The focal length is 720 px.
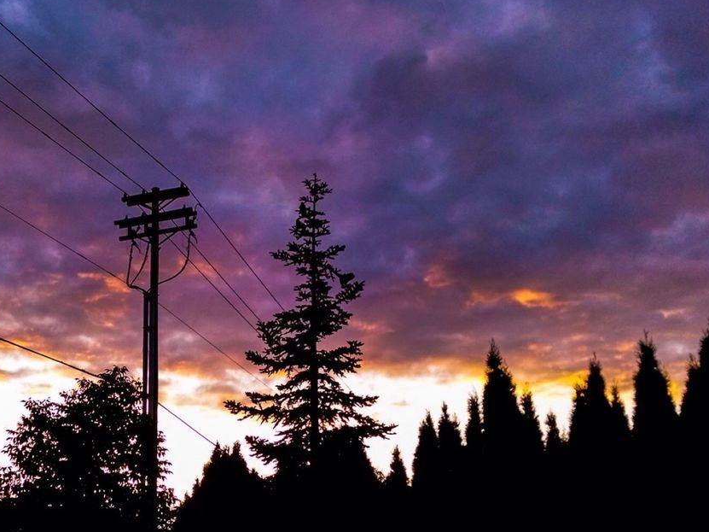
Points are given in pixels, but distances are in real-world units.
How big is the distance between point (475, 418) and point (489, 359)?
1010cm

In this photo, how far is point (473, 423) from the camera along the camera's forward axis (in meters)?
45.7

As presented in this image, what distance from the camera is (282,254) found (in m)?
36.7

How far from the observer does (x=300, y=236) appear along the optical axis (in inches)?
1476

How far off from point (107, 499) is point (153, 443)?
2.03 meters

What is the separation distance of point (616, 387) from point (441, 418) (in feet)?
44.9

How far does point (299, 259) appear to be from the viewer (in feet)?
121

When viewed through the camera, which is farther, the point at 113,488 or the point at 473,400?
the point at 473,400

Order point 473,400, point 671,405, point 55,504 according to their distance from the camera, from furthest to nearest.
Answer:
1. point 473,400
2. point 671,405
3. point 55,504

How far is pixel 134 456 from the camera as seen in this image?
2146 cm

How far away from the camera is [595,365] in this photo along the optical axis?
36.2 m

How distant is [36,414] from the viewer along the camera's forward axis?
70.9ft

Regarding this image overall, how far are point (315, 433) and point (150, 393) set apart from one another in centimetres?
1325

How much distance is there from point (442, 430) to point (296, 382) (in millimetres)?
21505

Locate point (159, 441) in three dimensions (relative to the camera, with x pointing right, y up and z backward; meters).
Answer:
(-6.02, -5.42, -21.94)

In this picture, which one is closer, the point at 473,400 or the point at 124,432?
the point at 124,432

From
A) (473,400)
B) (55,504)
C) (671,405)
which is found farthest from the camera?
(473,400)

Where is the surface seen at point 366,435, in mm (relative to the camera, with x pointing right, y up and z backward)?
(548, -8032, -34327)

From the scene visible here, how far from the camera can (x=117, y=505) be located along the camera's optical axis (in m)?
20.7

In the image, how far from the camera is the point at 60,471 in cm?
2083

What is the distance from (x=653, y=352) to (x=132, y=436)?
22.2 metres

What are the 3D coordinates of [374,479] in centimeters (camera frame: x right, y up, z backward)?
(101, -1117, -3801)
